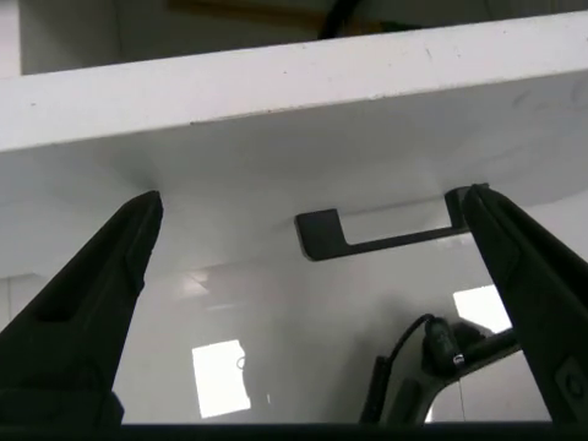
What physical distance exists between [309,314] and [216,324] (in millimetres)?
142

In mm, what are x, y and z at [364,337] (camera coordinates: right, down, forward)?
(107, 181, 615)

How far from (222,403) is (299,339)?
0.143 meters

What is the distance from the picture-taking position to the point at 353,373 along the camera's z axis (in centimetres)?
60.1

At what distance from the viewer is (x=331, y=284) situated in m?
0.625

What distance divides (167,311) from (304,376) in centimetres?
22.5

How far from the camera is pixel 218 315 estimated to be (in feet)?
1.948

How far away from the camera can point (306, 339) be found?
0.606m

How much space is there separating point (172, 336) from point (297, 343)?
0.186 metres

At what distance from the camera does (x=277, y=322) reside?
1.995 feet

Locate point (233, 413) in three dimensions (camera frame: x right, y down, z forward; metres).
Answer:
(-0.088, 0.277, 0.564)

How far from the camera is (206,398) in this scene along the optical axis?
0.561 m

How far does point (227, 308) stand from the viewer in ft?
1.965

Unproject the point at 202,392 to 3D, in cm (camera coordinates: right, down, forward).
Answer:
(-13.1, 24.6, 56.3)

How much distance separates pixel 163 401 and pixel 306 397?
0.207 metres

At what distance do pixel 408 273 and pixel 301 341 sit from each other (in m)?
0.201

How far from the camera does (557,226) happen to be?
27.03 inches

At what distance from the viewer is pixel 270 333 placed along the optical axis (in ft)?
1.967
